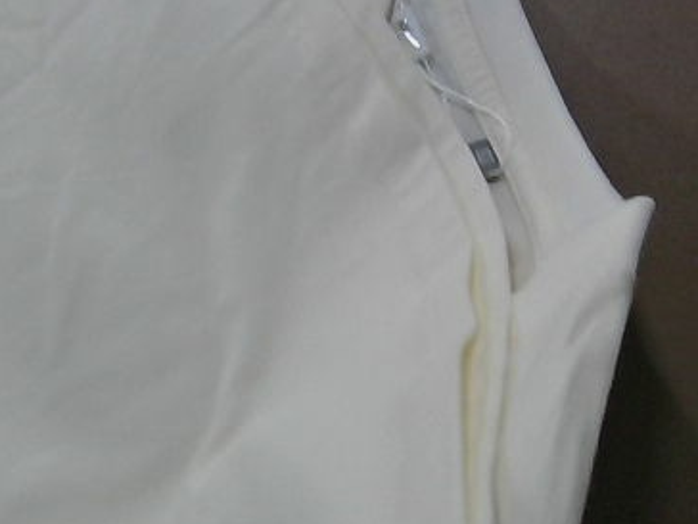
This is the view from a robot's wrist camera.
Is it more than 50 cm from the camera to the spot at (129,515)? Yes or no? no
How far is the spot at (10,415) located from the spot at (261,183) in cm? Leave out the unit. 13
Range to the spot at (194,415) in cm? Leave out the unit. 30
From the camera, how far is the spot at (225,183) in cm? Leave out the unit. 31
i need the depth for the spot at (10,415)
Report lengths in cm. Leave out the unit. 33
